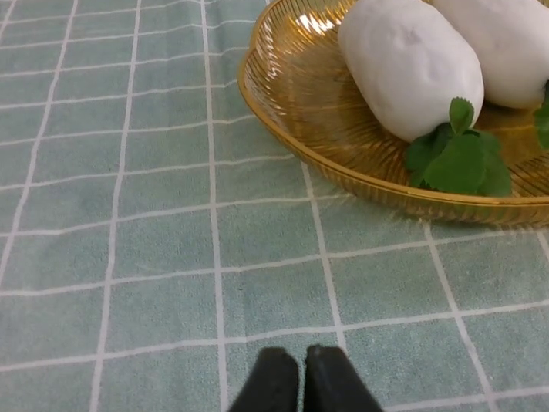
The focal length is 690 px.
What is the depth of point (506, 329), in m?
0.272
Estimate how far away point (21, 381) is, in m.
0.268
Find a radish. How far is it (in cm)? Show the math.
Location: (414, 68)
Edge pixels: (360, 90), (461, 36)
Size in the image = √((461 - 360)² + (90 - 36)²) = 115 px
Real size ≈ 5.6 cm
Distance from the camera = focal length · real size / size in the image = 690 · 5.6 / 115 = 33.6 cm
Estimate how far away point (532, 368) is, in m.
0.259
